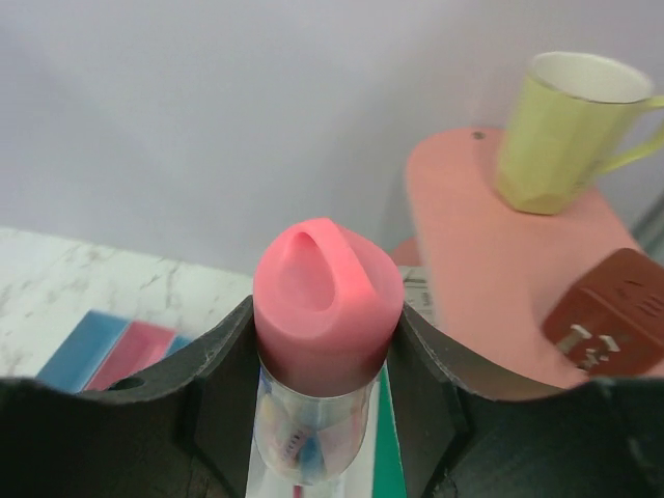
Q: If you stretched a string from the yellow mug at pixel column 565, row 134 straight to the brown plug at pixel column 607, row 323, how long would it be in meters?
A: 0.135m
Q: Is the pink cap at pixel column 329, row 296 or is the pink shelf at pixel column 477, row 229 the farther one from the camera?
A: The pink shelf
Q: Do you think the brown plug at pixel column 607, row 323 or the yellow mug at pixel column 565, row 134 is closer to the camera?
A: The brown plug
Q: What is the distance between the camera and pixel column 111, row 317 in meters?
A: 0.603m
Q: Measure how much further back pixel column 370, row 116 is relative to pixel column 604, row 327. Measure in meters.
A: 0.243m
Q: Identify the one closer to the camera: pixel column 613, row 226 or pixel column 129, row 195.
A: Pixel column 613, row 226
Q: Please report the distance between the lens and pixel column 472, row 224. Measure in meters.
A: 0.340m
